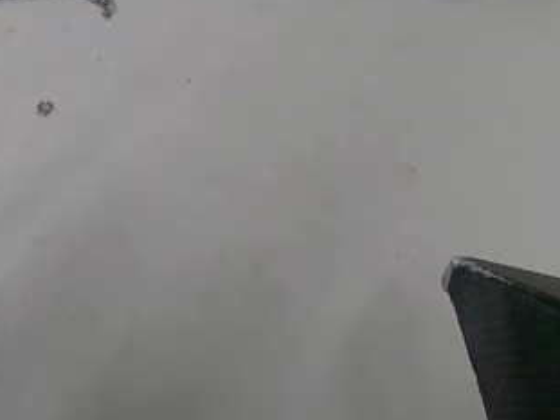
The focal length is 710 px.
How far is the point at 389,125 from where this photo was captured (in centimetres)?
15.5

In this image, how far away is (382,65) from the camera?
0.162 meters

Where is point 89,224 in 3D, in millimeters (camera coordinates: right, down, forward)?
(-37, 3, 135)

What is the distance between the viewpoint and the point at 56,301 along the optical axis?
12.7 cm

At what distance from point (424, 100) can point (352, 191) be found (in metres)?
0.029

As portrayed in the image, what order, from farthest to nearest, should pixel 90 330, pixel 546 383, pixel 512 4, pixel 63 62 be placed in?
pixel 512 4
pixel 63 62
pixel 90 330
pixel 546 383

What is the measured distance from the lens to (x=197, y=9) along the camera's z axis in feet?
0.527

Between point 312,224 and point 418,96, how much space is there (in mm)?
40

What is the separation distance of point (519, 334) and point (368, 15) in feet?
0.323

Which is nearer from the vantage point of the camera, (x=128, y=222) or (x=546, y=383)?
(x=546, y=383)

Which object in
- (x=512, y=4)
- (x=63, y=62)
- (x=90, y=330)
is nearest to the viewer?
(x=90, y=330)

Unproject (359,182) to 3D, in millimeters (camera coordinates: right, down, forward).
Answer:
(15, -5, 148)

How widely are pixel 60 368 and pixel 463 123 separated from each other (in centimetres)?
9.8

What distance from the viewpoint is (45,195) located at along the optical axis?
0.445 ft

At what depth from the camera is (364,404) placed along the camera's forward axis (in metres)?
0.126

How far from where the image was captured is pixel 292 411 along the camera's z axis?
0.124 m

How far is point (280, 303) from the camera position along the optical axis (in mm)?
133

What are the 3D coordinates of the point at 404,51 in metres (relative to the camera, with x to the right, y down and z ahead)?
(0.027, -0.035, 0.165)

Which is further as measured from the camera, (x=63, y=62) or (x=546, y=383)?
(x=63, y=62)

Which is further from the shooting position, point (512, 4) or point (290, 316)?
point (512, 4)

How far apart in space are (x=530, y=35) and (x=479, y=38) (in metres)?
0.012

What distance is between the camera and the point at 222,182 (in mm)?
143
